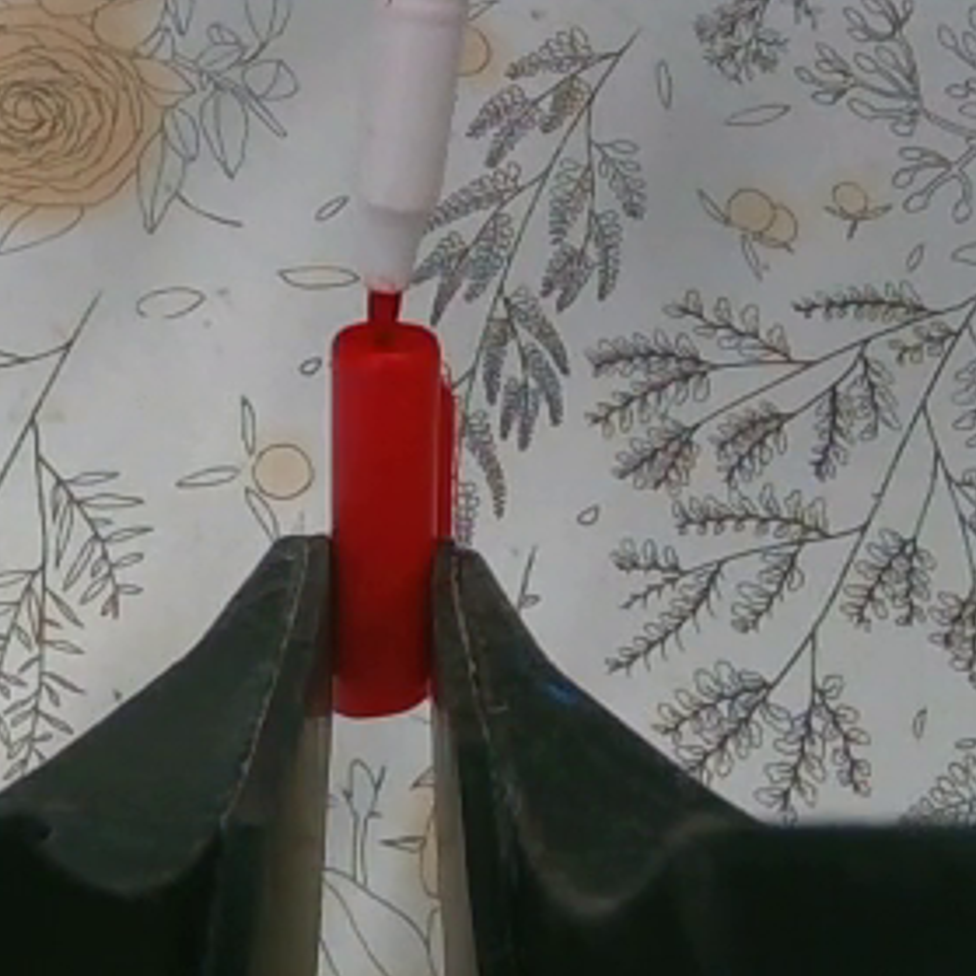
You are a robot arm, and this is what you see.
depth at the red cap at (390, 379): 133mm.
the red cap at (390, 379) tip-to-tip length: 44mm.
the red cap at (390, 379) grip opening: 12mm.
